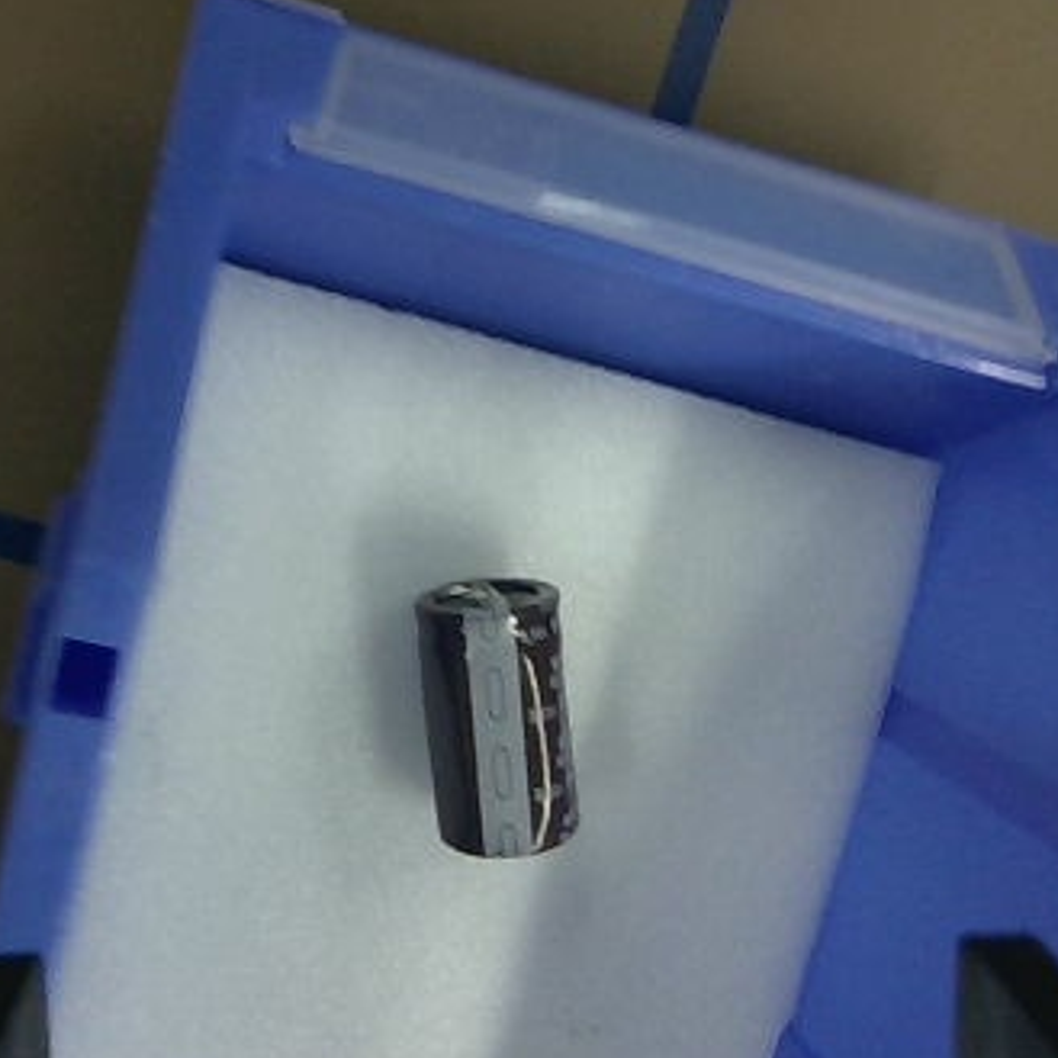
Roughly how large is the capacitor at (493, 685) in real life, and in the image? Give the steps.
True size ≈ 5.6 cm
Opposite edges: (484, 581), (509, 854)
Size in the image = √((509 - 484)² + (854 - 581)²) = 274 px
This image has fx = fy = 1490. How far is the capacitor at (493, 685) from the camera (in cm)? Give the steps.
Depth = focal length × true size / size in the image = 1490 × 5.6 / 274 = 30.5 cm
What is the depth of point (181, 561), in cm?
31.0
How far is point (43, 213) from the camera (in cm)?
30.0
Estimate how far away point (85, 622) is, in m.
0.215
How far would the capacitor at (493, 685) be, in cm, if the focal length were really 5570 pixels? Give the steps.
Depth = focal length × true size / size in the image = 5570 × 5.6 / 274 = 113.8 cm
